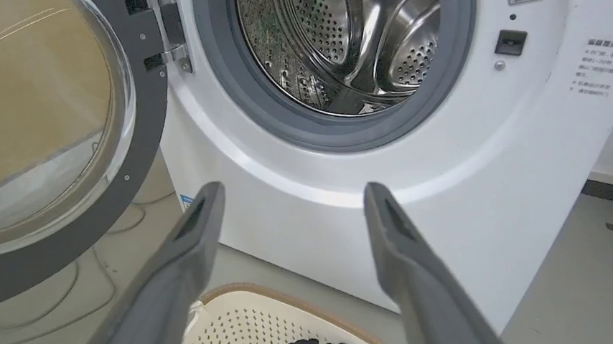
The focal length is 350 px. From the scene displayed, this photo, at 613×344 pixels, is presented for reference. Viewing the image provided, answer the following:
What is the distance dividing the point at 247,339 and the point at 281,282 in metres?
0.143

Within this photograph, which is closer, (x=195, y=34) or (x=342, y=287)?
(x=195, y=34)

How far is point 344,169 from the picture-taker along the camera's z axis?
0.491 meters

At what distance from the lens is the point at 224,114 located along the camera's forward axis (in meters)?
0.541

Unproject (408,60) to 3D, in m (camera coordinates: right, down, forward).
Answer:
(0.205, -0.225, 0.719)

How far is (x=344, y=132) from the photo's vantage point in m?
0.465

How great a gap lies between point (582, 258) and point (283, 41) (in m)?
0.754

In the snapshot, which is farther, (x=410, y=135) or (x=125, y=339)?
(x=410, y=135)

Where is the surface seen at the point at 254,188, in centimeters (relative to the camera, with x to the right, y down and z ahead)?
(-8.6, 2.6, 57.8)

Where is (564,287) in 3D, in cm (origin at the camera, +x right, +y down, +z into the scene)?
(48.0, 21.6, 66.6)

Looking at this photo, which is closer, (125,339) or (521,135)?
(125,339)

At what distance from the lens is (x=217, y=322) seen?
0.518 m

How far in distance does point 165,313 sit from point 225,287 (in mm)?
463

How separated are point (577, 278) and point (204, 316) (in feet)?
2.256

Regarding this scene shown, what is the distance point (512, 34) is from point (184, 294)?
35.4cm

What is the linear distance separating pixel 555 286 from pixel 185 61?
0.764 metres

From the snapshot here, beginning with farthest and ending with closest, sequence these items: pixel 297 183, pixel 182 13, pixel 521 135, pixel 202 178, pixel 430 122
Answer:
pixel 202 178, pixel 297 183, pixel 182 13, pixel 430 122, pixel 521 135

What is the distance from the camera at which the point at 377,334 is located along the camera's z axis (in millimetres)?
596

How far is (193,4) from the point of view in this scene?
1.495 ft

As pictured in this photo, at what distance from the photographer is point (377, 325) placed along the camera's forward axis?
24.07 inches

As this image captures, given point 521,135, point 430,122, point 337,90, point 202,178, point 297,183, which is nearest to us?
point 521,135

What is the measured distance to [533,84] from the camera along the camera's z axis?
33.0cm

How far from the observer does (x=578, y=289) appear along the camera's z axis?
66.3cm
